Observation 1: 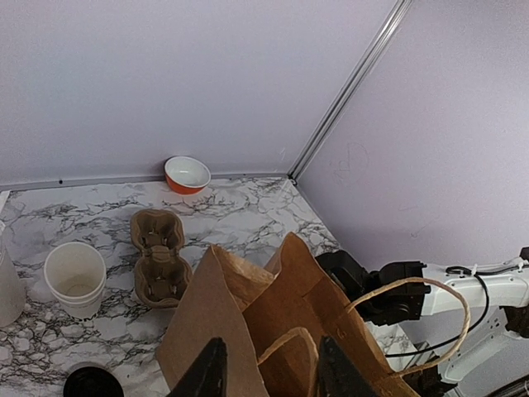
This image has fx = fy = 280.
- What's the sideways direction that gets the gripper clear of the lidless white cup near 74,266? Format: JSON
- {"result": "right"}
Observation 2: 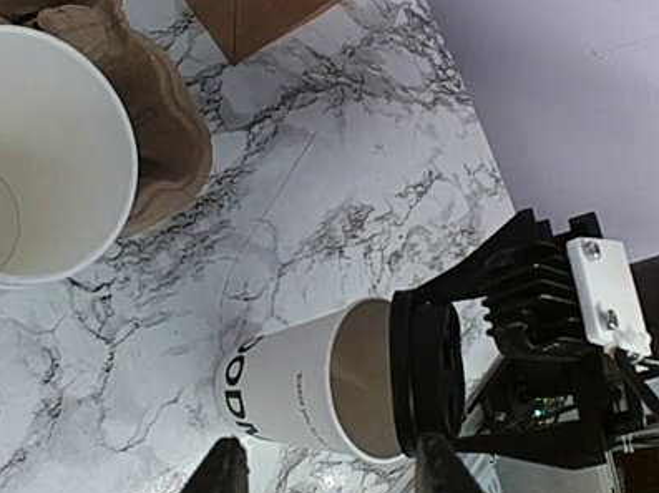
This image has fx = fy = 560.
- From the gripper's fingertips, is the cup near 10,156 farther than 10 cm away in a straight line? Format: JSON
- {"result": true}
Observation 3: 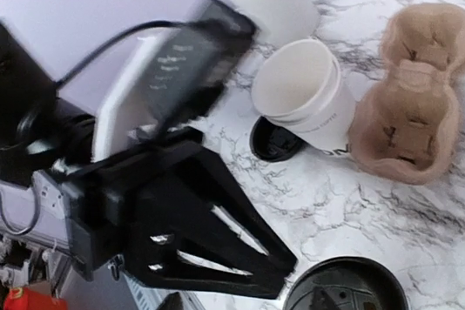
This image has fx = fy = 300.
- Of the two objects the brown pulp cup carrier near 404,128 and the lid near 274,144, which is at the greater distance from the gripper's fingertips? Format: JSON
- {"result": "lid"}
